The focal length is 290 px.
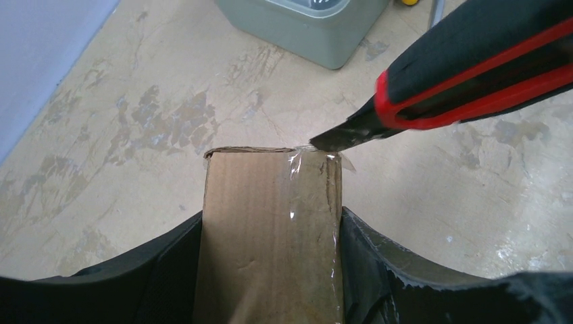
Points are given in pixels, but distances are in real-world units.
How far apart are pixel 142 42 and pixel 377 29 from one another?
0.36 m

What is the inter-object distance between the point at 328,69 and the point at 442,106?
290 mm

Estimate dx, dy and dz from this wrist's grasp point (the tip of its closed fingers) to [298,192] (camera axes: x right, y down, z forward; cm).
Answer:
(1.1, -1.2, -2.3)

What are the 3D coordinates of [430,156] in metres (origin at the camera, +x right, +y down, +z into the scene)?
(0.144, -0.009, 0.297)

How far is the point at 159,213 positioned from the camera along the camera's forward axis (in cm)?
35.5

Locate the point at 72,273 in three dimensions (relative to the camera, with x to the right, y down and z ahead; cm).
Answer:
(-27.3, 13.6, 35.9)

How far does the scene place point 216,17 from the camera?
0.43 m

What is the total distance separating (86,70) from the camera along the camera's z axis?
0.47 meters

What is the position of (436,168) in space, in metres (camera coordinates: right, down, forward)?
(0.147, 0.004, 0.293)

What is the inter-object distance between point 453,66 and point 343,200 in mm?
248

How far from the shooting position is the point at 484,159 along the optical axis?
11.18 inches

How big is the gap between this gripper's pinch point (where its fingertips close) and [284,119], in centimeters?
21.8

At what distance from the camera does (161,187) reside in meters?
0.36

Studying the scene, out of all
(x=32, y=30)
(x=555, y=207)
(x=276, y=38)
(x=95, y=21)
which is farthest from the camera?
(x=95, y=21)

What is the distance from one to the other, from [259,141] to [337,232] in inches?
9.60

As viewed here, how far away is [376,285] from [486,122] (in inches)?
11.13

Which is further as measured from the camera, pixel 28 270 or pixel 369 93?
pixel 28 270

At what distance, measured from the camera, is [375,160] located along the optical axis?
310 mm

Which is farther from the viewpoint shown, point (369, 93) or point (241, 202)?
point (369, 93)

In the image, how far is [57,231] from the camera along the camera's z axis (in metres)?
0.38

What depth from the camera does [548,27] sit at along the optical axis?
5.2cm

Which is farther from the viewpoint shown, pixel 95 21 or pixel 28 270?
pixel 95 21

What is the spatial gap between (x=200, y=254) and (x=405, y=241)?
0.722 feet

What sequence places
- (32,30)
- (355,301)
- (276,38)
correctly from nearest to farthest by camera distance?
(355,301) → (276,38) → (32,30)

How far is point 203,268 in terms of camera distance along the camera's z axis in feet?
0.39

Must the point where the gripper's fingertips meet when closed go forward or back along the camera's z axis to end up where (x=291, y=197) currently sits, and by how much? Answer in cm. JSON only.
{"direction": "back", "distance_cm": 2.3}

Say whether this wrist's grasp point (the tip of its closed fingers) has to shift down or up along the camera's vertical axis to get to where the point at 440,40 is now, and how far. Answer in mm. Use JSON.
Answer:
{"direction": "up", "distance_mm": 53}
